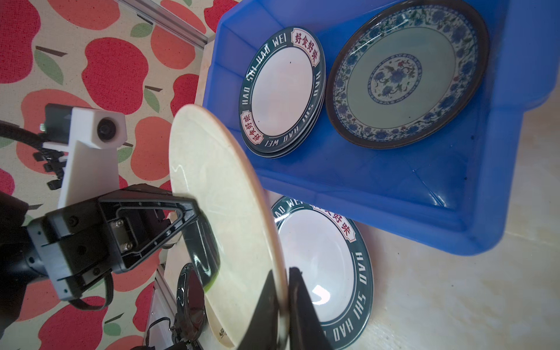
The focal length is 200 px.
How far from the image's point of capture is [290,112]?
0.30 m

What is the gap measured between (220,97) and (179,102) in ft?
1.29

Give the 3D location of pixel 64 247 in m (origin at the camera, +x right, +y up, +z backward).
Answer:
(-0.161, -0.056, -0.144)

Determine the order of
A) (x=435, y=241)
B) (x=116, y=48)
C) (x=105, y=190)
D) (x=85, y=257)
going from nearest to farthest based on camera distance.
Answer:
(x=435, y=241)
(x=85, y=257)
(x=105, y=190)
(x=116, y=48)

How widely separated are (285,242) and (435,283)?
0.600 ft

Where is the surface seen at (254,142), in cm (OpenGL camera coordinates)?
(-4.7, 3.9, -32.9)

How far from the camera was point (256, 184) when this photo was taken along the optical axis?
8.1cm

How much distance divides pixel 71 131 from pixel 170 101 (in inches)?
21.15

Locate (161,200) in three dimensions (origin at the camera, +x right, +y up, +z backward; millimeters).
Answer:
(-106, -27, -171)

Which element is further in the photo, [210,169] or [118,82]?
[118,82]

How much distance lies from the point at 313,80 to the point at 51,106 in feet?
0.86

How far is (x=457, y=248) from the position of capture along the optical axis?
10.4 centimetres

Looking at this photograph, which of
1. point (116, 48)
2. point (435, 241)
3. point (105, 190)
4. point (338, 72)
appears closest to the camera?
point (435, 241)

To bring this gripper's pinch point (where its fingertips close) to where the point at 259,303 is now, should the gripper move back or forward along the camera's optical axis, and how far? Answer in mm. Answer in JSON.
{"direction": "back", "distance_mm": 24}

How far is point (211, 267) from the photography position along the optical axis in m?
0.17

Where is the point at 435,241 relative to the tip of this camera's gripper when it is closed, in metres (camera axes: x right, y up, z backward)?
(0.087, 0.011, -0.017)

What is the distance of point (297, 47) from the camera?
293mm

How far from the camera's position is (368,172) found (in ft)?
0.75

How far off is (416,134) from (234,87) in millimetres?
302

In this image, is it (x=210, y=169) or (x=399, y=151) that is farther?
(x=399, y=151)

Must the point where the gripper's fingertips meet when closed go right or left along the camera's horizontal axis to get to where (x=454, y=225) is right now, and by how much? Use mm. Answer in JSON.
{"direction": "right", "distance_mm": 98}

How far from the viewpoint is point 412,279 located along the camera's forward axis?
194 millimetres

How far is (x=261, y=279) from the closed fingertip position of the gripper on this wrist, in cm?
2.7

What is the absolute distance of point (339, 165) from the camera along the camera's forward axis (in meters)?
0.26

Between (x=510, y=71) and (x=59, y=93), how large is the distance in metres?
0.75

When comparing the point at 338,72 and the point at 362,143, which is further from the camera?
the point at 338,72

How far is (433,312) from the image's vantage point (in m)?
0.18
